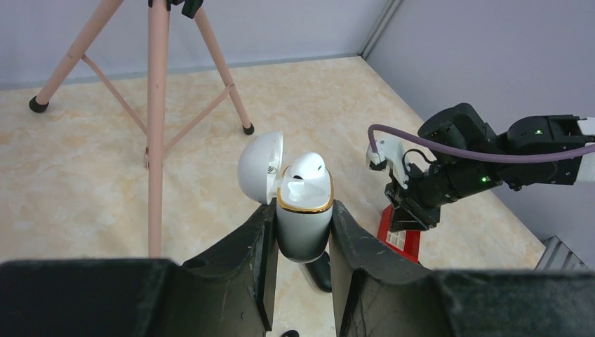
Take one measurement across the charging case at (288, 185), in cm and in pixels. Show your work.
Actual size ~ 5.2 cm
Edges: (257, 137), (326, 244)
Apparent size = sqrt((326 - 257)**2 + (244 - 137)**2) = 127 px
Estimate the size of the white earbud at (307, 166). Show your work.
Actual size ~ 1.3 cm
Edges: (291, 166), (325, 166)
Apparent size = 325 - 291 = 34 px
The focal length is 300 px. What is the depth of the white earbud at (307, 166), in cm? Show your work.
Depth = focal length * actual size / apparent size = 300 * 1.3 / 34 = 11.5 cm
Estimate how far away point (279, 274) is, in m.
0.429
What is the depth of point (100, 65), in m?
0.531
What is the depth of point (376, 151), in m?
0.443
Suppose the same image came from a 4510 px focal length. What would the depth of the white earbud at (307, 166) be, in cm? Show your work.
Depth = focal length * actual size / apparent size = 4510 * 1.3 / 34 = 172.4 cm
